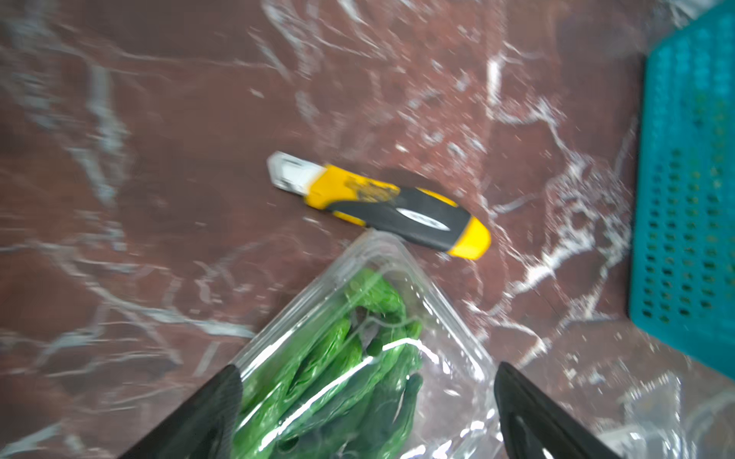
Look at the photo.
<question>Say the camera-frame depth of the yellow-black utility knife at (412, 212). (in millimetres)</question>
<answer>172 millimetres.</answer>
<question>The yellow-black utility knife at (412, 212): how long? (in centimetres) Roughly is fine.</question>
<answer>16 centimetres.</answer>
